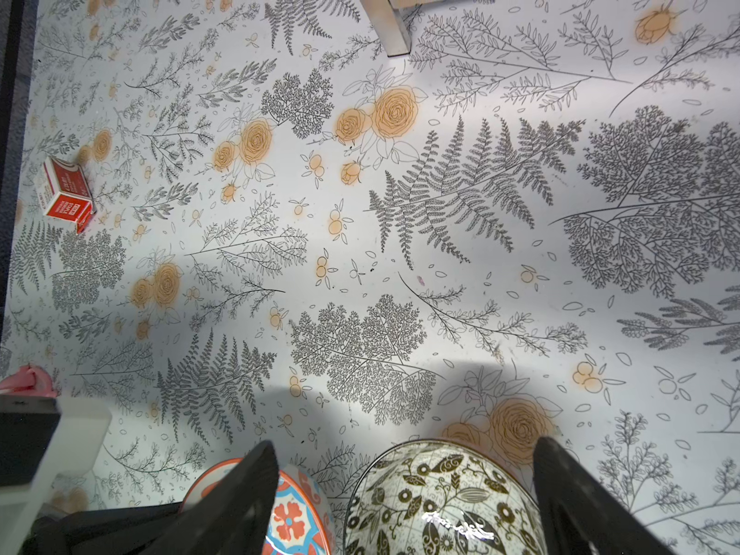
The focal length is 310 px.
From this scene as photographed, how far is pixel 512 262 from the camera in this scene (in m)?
0.203

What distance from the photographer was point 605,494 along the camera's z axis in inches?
2.50

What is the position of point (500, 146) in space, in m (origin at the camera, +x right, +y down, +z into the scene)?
(0.094, -0.087, 0.214)

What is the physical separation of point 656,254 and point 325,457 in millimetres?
268

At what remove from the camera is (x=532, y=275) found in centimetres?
19.7

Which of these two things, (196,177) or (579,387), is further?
(196,177)

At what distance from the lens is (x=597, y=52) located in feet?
0.625

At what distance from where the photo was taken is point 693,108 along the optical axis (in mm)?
165

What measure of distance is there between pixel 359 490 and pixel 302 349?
121 millimetres

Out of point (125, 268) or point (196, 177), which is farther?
point (125, 268)

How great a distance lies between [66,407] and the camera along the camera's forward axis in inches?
6.55

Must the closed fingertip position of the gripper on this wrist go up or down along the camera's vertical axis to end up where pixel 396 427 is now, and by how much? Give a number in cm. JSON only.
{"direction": "down", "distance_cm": 5.3}

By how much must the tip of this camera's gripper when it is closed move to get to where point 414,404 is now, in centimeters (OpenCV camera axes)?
(2.3, 3.6, 13.2)

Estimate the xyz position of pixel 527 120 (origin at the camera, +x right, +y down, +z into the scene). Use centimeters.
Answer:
(11.0, -10.2, 20.7)

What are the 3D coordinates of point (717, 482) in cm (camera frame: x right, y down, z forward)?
(18.7, 10.3, 14.6)

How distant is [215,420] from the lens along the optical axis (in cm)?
31.1

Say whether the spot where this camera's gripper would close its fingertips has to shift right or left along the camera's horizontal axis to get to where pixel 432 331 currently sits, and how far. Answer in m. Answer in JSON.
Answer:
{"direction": "right", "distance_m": 0.036}

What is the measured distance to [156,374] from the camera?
35.4 centimetres

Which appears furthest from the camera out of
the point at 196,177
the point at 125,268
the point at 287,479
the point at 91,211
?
the point at 91,211

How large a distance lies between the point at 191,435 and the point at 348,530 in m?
0.216

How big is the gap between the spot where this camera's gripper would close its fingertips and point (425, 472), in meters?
0.133

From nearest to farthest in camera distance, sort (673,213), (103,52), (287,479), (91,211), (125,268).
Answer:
(673,213) < (287,479) < (125,268) < (91,211) < (103,52)

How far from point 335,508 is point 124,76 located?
1.736 ft

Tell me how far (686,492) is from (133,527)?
1.041 feet

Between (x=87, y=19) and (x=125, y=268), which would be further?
(x=87, y=19)

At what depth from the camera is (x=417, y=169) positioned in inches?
9.48

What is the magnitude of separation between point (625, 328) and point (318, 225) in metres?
0.235
